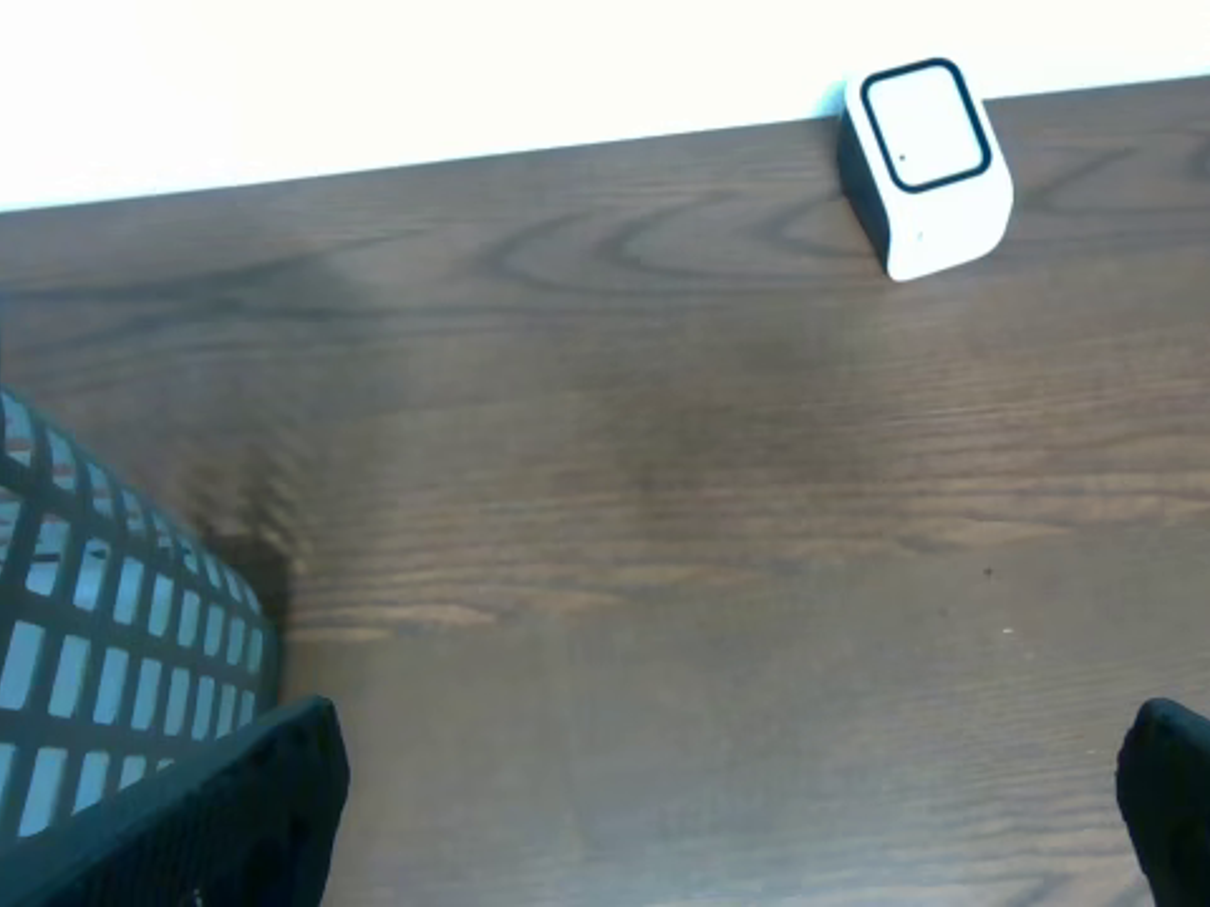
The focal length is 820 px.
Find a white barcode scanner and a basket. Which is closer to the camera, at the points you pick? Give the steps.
White barcode scanner: pixel (926, 175), depth ≈ 52.4 cm
Basket: pixel (97, 646), depth ≈ 28.8 cm
Comparison: 28.8 < 52.4
Answer: basket
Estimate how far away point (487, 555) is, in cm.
49.1
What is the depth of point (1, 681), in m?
0.245
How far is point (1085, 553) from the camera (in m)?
0.493
